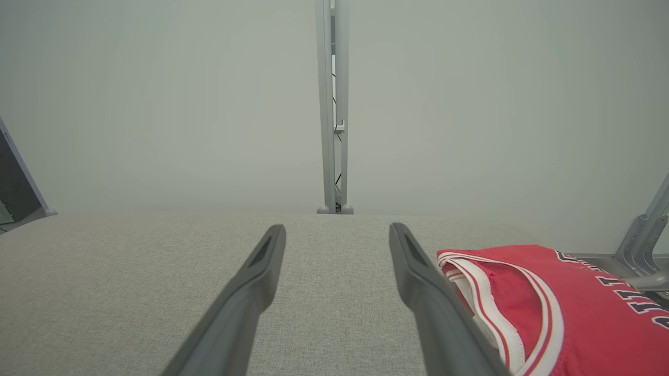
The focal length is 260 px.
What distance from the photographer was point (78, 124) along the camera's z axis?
721 millimetres

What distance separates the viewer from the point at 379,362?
0.787 ft

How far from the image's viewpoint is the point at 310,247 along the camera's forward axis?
40.0cm

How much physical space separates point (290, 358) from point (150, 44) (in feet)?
2.606

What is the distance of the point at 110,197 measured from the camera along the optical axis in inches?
32.60

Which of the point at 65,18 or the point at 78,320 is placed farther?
the point at 65,18

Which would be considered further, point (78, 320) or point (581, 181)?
point (581, 181)

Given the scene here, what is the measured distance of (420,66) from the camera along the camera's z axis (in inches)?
24.85

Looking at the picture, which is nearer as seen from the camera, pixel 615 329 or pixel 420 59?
pixel 615 329

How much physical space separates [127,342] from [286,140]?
22.87 inches

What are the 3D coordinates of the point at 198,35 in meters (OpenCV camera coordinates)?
(-0.332, -0.424, 0.620)

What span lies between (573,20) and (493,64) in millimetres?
193

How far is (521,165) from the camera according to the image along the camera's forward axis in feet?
2.369

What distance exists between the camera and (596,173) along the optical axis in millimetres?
713

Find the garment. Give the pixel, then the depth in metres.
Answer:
(565, 307), 0.220 metres

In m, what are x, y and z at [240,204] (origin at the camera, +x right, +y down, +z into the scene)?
(-0.302, -0.013, 0.826)

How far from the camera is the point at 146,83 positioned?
670 mm

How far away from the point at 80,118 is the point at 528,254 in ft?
3.556
